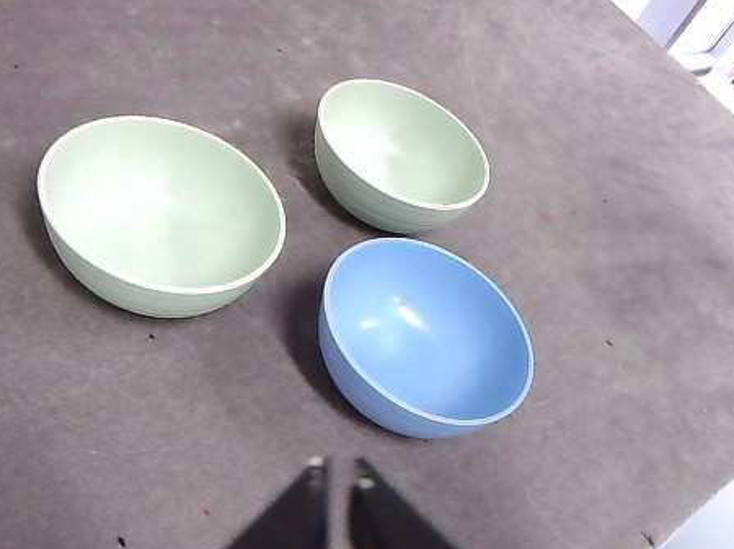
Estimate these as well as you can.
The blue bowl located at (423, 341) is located 0.37 metres from the end effector's fingertips.
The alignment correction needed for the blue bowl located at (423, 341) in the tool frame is 0.06 metres to the right and 0.11 metres down.
